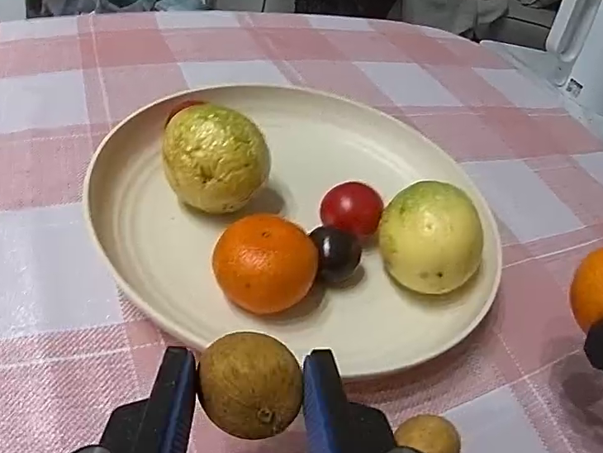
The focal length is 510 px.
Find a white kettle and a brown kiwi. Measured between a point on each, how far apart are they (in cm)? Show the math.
White kettle: at (599, 35), depth ≈ 62.0 cm
Brown kiwi: at (250, 379), depth ≈ 11.4 cm
Difference in the image plane ≈ 65.3 cm
Depth difference = 62.0 - 11.4 = 50.6 cm
Total distance = √(difference in the image plane² + depth difference²) = √(65.3² + 50.6²) = 82.6 cm
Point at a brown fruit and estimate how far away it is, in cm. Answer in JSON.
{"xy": [429, 435], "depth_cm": 15.1}
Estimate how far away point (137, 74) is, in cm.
34.4
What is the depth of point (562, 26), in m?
0.639
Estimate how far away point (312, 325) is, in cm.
20.2
